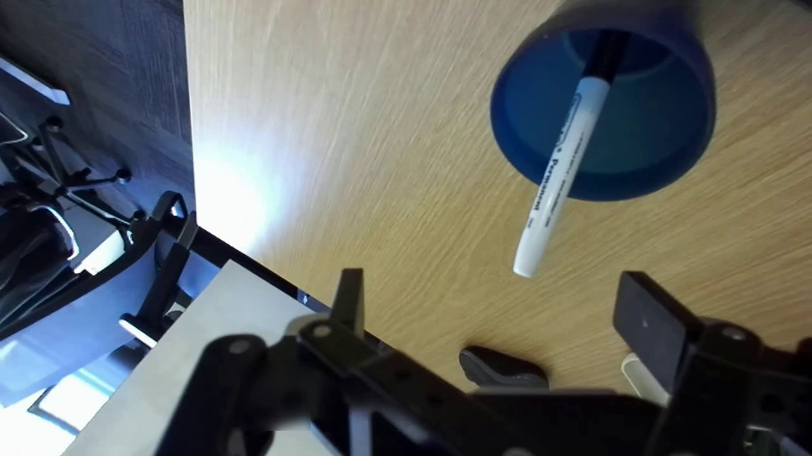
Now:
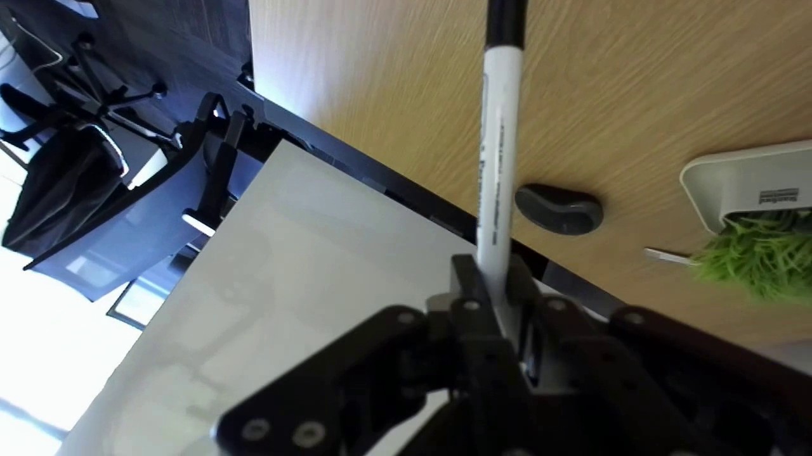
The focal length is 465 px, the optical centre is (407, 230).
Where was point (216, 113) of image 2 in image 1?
[173, 211]
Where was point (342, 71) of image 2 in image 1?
[283, 223]
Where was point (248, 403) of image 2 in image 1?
on the gripper
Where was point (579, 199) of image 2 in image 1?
[524, 371]
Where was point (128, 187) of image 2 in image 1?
[74, 271]
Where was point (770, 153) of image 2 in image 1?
hidden
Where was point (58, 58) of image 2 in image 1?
[23, 136]
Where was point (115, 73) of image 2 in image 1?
[80, 155]
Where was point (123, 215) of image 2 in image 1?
[53, 316]
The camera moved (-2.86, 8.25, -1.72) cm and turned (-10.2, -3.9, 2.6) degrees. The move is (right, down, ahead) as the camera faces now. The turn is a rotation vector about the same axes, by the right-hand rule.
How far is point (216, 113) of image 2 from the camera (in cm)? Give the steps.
Same point in image 1: (173, 211)
Lens distortion: small
Corrected for the turn = (173, 211) rotated by (10.2, 3.9, -2.6) degrees = (205, 138)
Disparity in y = 138 - 113 = 25 px
Pixels from centre = 138 - 230 = -92 px
Depth = (focal length · move down - pixels from centre · move ahead) / disparity = (465 · 8.25 - (-92) · (-1.72)) / 25 = (3836.25 - 158.24) / 25 = 3678.01 / 25 = 147.1 cm
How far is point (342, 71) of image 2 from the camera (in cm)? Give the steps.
Same point in image 1: (283, 223)
Lens distortion: small
Corrected for the turn = (283, 223) rotated by (10.2, 3.9, -2.6) degrees = (312, 145)
Disparity in y = 145 - 71 = 74 px
Pixels from centre = 145 - 230 = -85 px
Depth = (focal length · move down - pixels from centre · move ahead) / disparity = (465 · 8.25 - (-85) · (-1.72)) / 74 = (3836.25 - 146.2) / 74 = 3690.05 / 74 = 49.9 cm
